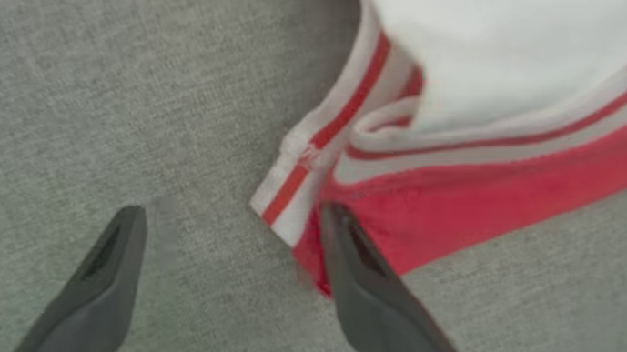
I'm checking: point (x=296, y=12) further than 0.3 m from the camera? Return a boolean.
false

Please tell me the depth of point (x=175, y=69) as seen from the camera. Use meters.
0.114 m, roughly.

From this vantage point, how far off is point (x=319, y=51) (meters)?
Approximately 0.124 m.

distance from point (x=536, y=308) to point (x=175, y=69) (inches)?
Close to 5.1 in.

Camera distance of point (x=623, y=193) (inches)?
The depth is 6.0 in.

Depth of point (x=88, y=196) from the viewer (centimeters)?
It's roughly 10.9 cm from the lens.

